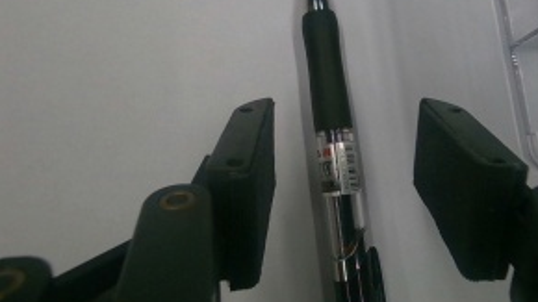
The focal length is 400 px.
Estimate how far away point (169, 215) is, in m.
0.063
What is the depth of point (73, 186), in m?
0.122
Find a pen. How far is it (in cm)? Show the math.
Location: (355, 271)
Endpoints: (317, 153), (358, 146)
Size in the image = √((358 − 317)² + (153 − 146)²) = 42 px
Real size ≈ 1.2 cm
Depth = focal length × real size / size in the image = 400 × 1.2 / 42 = 11.4 cm
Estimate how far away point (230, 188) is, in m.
0.069
